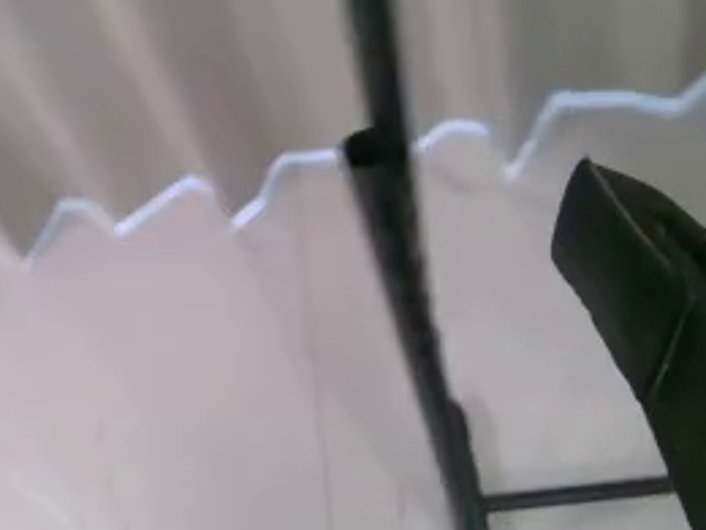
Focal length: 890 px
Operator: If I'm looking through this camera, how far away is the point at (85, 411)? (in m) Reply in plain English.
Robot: The estimated depth of the point at (85, 411) from the camera is 1.22 m.
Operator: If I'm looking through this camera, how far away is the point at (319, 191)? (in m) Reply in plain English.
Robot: The estimated depth of the point at (319, 191) from the camera is 1.37 m.
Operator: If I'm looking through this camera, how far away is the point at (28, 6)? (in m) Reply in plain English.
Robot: The estimated depth of the point at (28, 6) from the camera is 1.05 m.
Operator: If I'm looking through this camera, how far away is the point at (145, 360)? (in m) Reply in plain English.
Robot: The estimated depth of the point at (145, 360) from the camera is 1.25 m.
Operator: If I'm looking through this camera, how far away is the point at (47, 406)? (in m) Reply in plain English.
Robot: The estimated depth of the point at (47, 406) from the camera is 1.23 m.
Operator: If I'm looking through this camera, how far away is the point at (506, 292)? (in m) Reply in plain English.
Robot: The estimated depth of the point at (506, 292) from the camera is 1.24 m.
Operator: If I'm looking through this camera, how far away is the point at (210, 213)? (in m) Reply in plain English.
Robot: The z-distance from the camera to the point at (210, 213) is 1.38 m.
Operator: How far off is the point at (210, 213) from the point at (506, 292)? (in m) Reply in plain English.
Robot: The segment joining the point at (506, 292) and the point at (210, 213) has a length of 0.46 m.
